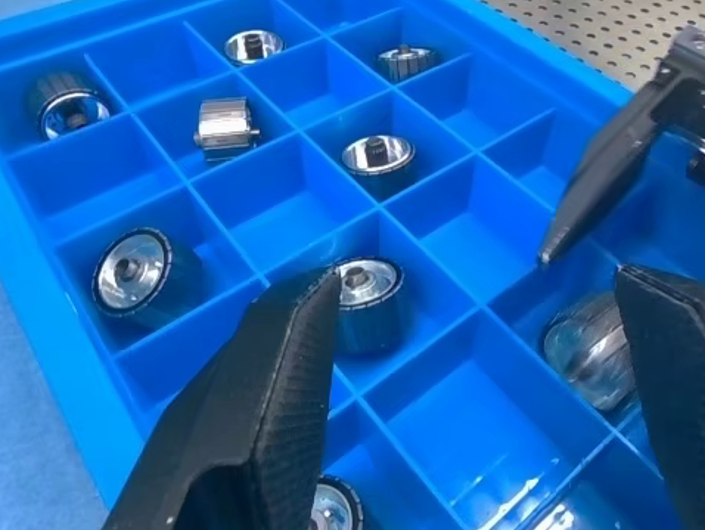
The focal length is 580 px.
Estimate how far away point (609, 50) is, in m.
0.385
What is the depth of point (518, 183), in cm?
23.0
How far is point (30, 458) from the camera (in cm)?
20.0
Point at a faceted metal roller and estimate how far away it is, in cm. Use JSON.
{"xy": [65, 102], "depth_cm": 26.3}
